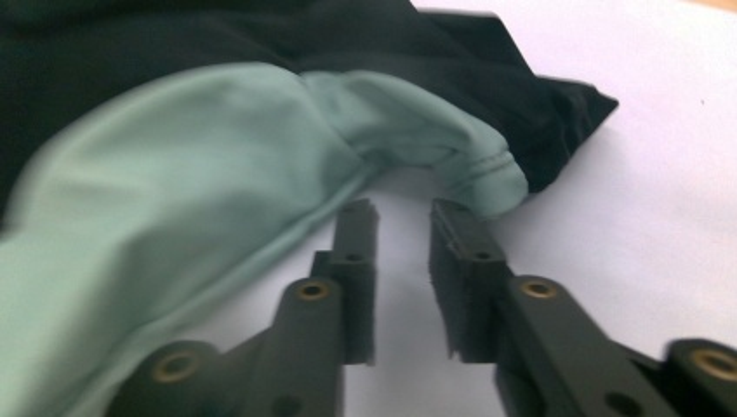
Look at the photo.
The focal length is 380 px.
1. distance camera the green sleeve hem at (x=487, y=183)
10.0 centimetres, roughly.
2. the depth at the spot at (x=171, y=327)?
Depth: 8.8 centimetres.
3. Guess how far the spot at (x=553, y=59) is from the lens.
I'd say 17.6 centimetres.
4. What is the Euclidean distance between the spot at (x=553, y=59) and the green sleeve hem at (x=487, y=183)?
They're about 11.4 centimetres apart.
5. The spot at (x=645, y=202): how much farther than the spot at (x=428, y=351)?
Close to 2.8 centimetres.
6. Give me the depth of the spot at (x=518, y=188).
I'd estimate 10.1 centimetres.
7. How far does the camera sit from the spot at (x=685, y=311)?
12.1 centimetres from the camera.
